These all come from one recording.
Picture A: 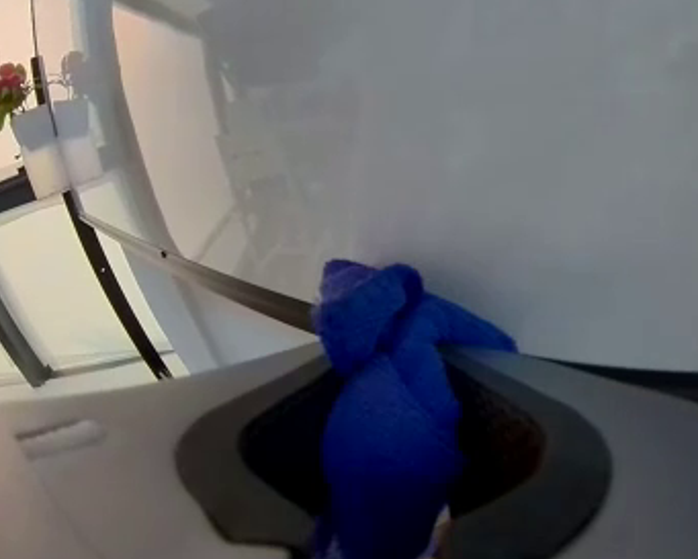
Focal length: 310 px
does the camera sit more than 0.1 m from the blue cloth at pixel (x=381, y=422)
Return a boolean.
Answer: False
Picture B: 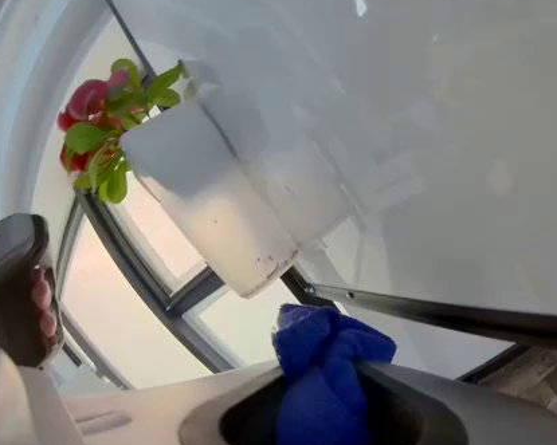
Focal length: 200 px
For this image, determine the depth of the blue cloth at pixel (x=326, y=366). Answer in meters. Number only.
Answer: 0.072
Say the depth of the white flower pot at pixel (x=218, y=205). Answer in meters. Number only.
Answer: 0.156
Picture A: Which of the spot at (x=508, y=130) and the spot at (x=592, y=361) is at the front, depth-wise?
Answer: spot at (x=508, y=130)
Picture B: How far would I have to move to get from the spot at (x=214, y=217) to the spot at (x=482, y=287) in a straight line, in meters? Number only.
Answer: 0.167
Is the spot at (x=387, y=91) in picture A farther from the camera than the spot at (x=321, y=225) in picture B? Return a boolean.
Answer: False
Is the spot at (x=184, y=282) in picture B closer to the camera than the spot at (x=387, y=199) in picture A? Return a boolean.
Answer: False
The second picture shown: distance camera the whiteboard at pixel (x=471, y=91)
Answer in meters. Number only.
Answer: 0.036
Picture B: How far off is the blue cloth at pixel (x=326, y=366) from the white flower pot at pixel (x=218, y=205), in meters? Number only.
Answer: 0.129
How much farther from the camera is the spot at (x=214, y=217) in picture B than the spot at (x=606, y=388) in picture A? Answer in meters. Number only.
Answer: 0.087
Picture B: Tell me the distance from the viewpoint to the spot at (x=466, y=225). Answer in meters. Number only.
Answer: 0.055
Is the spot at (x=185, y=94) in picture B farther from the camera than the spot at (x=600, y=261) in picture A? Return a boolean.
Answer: True
